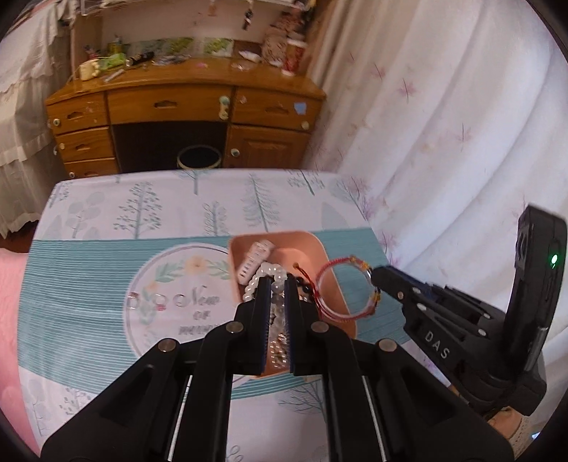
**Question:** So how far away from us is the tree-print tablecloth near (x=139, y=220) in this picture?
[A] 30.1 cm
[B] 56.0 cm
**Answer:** A

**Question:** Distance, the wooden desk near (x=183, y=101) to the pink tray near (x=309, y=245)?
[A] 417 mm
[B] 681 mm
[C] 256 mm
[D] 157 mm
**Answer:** B

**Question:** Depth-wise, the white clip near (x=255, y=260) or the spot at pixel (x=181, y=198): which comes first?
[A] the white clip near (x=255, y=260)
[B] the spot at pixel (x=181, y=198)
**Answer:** A

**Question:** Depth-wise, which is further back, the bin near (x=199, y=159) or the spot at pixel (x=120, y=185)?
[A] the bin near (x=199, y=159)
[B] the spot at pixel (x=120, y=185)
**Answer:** A

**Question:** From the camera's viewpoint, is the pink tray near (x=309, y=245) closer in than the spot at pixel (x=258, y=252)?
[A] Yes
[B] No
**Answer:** B

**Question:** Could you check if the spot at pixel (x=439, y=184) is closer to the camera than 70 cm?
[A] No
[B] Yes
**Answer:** B

